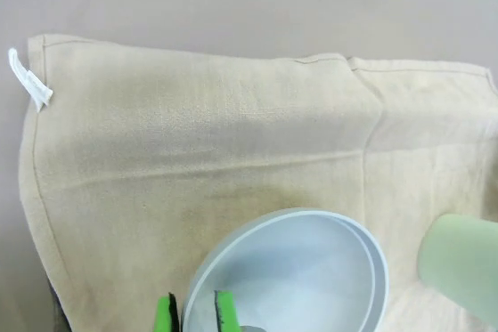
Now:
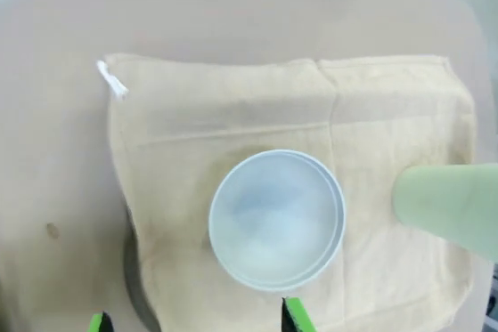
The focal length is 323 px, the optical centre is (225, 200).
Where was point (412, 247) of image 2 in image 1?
[437, 304]
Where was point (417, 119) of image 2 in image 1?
[462, 147]
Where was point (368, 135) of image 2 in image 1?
[407, 169]
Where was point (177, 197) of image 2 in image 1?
[133, 265]
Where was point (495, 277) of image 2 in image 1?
hidden
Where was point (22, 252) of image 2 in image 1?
out of view
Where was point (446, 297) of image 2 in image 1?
out of view
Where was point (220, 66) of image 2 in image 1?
[206, 55]
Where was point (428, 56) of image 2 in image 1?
[473, 65]
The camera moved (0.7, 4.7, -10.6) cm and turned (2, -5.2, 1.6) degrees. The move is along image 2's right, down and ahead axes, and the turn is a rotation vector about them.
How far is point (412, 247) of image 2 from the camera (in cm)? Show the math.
Same point in image 1: (437, 304)
Lens distortion: too large to triangulate
Estimated depth ~ 33.8 cm
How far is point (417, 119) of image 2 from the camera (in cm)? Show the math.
Same point in image 1: (462, 147)
Lens distortion: too large to triangulate
Estimated depth ~ 31.4 cm
